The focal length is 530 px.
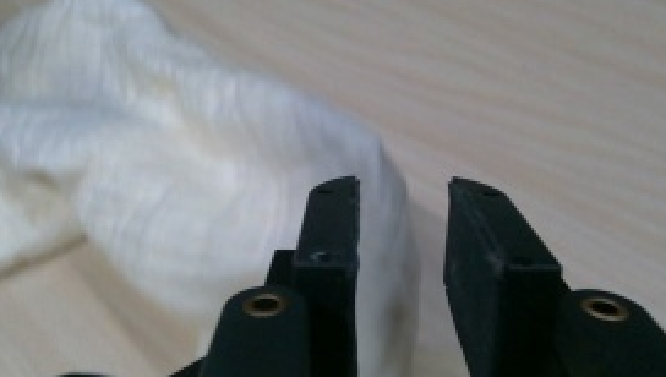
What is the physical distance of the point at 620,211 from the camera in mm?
203

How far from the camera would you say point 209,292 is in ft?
0.495

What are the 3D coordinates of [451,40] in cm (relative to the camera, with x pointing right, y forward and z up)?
(6.1, 27.0, 7.6)

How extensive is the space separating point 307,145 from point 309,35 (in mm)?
155

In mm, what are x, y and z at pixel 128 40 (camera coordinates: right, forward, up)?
(-87, 228, 63)

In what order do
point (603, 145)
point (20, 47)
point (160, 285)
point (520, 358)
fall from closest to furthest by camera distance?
point (520, 358) → point (160, 285) → point (603, 145) → point (20, 47)

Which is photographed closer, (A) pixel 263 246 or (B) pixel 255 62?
(A) pixel 263 246

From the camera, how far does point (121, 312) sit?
19.0 centimetres

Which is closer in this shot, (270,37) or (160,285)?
(160,285)

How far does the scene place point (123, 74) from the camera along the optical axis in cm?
21.8

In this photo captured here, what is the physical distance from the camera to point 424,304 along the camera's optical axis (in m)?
0.185

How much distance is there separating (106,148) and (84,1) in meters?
0.109

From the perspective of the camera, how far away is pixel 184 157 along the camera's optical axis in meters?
0.175

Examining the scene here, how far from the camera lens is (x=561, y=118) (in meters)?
0.234

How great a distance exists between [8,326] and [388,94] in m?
0.178

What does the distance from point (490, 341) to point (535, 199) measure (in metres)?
0.146

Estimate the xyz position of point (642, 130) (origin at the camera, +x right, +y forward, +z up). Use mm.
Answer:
(135, 227, 25)

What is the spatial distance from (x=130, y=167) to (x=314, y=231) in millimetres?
117

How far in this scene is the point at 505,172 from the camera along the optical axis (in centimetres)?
21.7

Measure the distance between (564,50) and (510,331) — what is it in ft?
0.743

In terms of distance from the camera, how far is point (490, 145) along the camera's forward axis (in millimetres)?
226

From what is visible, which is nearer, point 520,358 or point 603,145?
point 520,358

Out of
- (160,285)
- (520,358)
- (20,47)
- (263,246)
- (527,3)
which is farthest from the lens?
(527,3)
